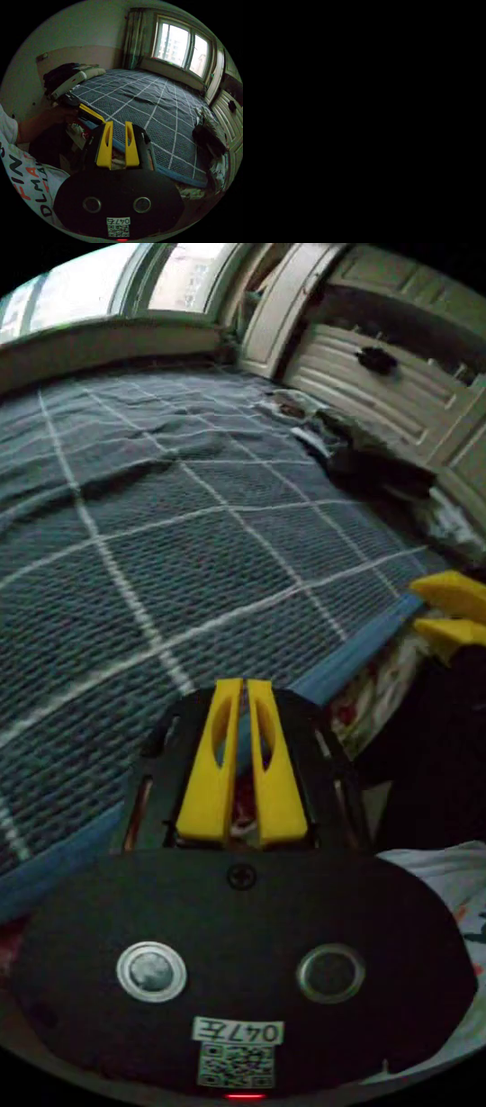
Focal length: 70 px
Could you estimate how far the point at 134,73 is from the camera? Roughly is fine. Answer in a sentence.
From the viewpoint of this photo, the point at 134,73 is 134 centimetres away.
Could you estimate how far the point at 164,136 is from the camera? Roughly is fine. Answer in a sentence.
From the viewpoint of this photo, the point at 164,136 is 39 centimetres away.
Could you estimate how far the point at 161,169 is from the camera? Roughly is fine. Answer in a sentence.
From the viewpoint of this photo, the point at 161,169 is 27 centimetres away.
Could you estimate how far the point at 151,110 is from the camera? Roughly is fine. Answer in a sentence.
From the viewpoint of this photo, the point at 151,110 is 54 centimetres away.
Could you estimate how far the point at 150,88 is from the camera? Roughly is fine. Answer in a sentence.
From the viewpoint of this photo, the point at 150,88 is 83 centimetres away.
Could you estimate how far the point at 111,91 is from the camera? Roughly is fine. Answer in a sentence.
From the viewpoint of this photo, the point at 111,91 is 66 centimetres away.
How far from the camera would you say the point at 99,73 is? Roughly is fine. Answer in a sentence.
The camera depth at the point at 99,73 is 104 centimetres.
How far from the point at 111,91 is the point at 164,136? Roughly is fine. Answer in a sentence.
Measured point to point, the point at 164,136 and the point at 111,91 are 60 centimetres apart.
